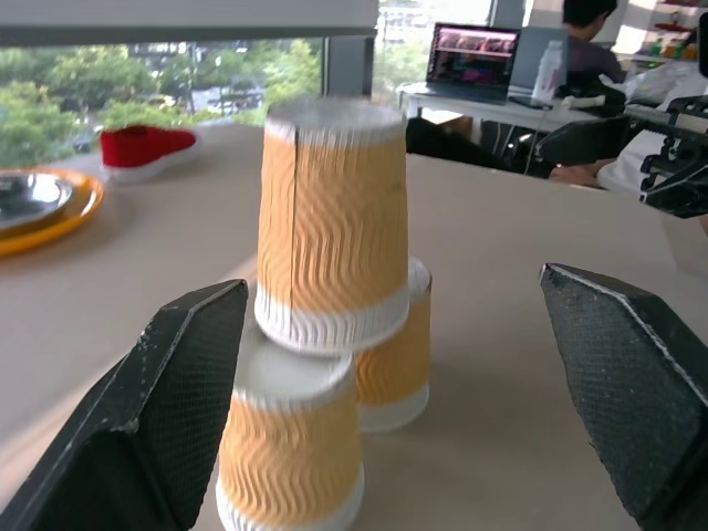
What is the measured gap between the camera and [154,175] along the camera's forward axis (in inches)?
21.90

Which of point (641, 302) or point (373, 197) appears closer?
point (641, 302)

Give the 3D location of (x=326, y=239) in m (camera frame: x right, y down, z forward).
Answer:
(-0.010, -0.011, 0.158)

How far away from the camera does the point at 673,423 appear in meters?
0.062

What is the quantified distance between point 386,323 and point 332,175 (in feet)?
0.218

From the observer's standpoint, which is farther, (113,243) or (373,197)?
(113,243)

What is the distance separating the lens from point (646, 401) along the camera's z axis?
0.067 metres

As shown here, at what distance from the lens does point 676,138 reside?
0.253 meters

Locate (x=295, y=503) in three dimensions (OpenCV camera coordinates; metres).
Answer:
(-0.023, 0.095, 0.176)

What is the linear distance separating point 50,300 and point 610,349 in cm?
37.3

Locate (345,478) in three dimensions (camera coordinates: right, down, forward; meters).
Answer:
(-0.003, 0.088, 0.184)

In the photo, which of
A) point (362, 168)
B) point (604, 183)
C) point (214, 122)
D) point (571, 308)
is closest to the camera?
point (571, 308)

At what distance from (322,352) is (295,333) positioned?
0.042ft

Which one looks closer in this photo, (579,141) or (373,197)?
(373,197)

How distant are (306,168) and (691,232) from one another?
0.504 metres

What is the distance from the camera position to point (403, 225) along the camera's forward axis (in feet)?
0.582

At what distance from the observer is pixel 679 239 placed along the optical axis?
46.0cm

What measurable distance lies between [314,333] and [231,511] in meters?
0.089

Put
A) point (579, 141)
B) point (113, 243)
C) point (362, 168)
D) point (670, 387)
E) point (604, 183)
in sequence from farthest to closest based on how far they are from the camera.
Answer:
point (604, 183)
point (113, 243)
point (579, 141)
point (362, 168)
point (670, 387)

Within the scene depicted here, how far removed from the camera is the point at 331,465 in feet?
0.575

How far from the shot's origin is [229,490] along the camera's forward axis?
183 mm

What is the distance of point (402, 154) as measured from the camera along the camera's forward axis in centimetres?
16.7

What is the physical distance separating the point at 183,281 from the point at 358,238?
0.243 m
